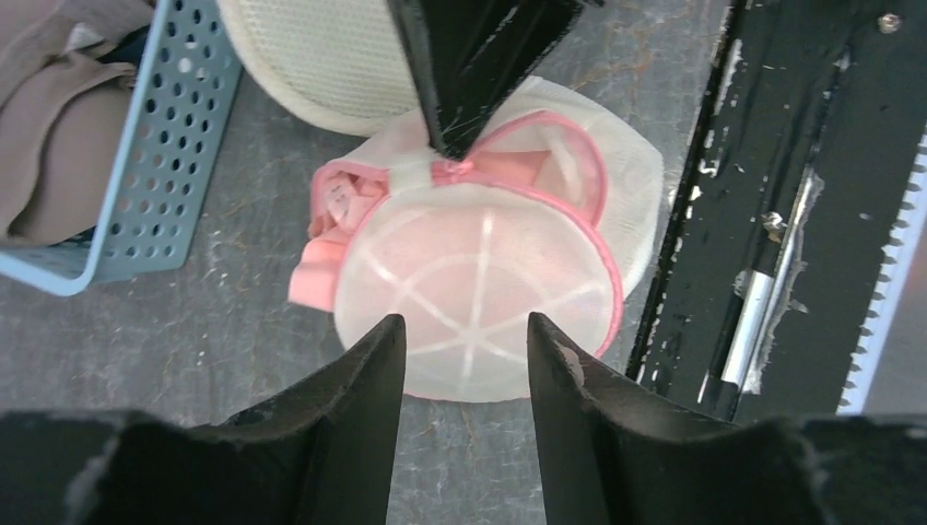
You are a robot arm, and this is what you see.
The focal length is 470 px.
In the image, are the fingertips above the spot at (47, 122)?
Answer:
no
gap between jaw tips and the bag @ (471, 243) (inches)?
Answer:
3.7 inches
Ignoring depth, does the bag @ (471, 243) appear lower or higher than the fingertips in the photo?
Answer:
higher
